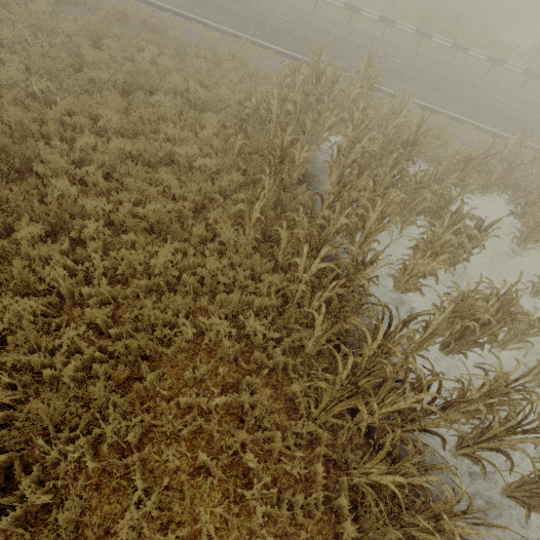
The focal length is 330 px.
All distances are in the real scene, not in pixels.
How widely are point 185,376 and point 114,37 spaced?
11.3m

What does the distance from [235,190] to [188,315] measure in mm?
3297

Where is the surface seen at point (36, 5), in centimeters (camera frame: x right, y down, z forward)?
(-743, -843, 1125)

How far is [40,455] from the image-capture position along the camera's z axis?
4.03 metres

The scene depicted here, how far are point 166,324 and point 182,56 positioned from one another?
10.4 metres

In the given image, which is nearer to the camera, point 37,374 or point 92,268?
point 37,374

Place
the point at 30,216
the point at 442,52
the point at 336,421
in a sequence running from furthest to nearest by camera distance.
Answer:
the point at 442,52
the point at 30,216
the point at 336,421

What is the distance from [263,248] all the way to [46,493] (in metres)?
4.77

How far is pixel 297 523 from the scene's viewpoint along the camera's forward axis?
3845mm

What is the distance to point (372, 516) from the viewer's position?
12.3ft

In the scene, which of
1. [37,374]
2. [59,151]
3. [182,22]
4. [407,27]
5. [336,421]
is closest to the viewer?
[336,421]

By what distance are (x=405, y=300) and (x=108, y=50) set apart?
1072 cm

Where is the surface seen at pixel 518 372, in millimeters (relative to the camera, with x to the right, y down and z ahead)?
(5111, 2102, 6385)

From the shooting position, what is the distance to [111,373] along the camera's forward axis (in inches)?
184

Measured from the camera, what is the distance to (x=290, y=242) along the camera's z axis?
6.13 meters

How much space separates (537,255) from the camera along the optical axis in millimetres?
9441

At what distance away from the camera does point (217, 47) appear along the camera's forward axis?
1266cm

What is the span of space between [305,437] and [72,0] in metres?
16.1

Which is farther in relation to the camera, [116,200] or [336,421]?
[116,200]

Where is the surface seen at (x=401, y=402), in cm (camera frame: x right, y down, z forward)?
(167, 168, 400)

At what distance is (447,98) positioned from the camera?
13.5m

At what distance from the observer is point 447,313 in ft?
16.2

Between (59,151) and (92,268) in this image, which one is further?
(59,151)
